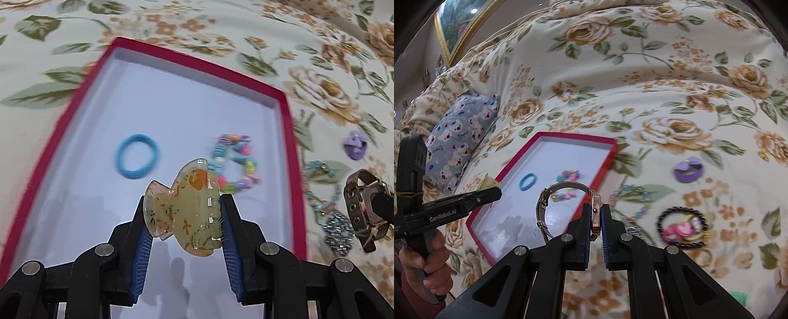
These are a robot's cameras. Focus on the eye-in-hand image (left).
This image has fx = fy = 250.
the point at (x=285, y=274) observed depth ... 7 centimetres
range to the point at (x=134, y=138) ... 22 centimetres
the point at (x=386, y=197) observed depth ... 15 centimetres
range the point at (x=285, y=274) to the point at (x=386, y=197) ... 14 centimetres
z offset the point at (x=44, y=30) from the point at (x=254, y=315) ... 10 centimetres
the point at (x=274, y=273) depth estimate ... 7 centimetres
